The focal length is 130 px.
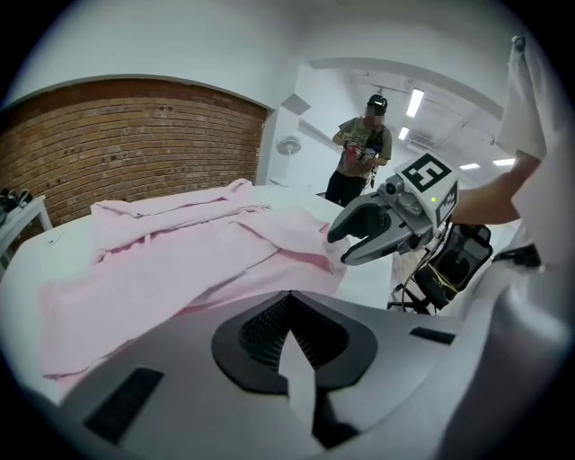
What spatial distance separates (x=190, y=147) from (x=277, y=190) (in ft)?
3.42

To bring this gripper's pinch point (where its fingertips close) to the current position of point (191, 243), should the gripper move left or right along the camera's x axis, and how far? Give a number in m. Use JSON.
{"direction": "left", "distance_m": 0.169}

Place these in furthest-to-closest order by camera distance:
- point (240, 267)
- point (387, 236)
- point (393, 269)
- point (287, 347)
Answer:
1. point (393, 269)
2. point (240, 267)
3. point (387, 236)
4. point (287, 347)

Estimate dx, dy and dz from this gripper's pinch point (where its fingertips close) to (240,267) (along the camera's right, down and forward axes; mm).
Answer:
(-76, 4, 72)

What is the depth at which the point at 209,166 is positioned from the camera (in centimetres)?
120.4

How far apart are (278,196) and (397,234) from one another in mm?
446

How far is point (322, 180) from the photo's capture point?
356.5 cm

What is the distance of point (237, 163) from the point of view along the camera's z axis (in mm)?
1449

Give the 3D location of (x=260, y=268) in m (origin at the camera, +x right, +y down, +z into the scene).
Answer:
(-0.041, 0.060, 0.192)

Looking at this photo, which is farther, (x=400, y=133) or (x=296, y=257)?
(x=400, y=133)

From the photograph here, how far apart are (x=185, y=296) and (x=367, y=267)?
0.32 m

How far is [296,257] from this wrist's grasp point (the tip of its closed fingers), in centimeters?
11.6

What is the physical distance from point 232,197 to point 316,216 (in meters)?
0.28

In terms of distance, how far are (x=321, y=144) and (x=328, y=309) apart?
10.529ft

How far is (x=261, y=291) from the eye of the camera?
0.16 meters

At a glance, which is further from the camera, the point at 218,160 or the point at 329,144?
the point at 329,144

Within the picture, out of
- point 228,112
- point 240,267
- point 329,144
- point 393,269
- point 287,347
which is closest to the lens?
point 287,347

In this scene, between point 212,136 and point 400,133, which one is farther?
point 400,133

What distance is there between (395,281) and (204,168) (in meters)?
2.51

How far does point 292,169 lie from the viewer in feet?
7.53

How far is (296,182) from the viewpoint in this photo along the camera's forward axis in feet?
8.50

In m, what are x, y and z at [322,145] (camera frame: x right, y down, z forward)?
(0.765, -1.795, 2.709)

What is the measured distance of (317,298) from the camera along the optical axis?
0.09 metres

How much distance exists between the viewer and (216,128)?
105.2cm

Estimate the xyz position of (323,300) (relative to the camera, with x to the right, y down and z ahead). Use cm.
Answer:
(2.5, 5.3, 8.9)

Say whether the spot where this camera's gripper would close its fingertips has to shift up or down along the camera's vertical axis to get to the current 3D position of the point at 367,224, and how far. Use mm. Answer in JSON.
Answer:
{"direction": "up", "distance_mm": 58}

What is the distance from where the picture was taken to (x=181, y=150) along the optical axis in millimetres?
915
